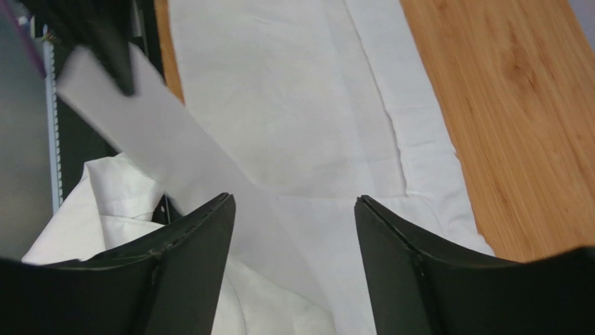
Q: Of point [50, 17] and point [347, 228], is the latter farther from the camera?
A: Yes.
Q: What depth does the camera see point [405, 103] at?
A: ~44.7 centimetres.
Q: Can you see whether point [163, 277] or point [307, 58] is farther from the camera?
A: Point [307, 58].
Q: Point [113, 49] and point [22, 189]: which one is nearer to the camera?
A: Point [113, 49].
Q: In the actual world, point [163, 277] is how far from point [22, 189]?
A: ~42.2 centimetres.
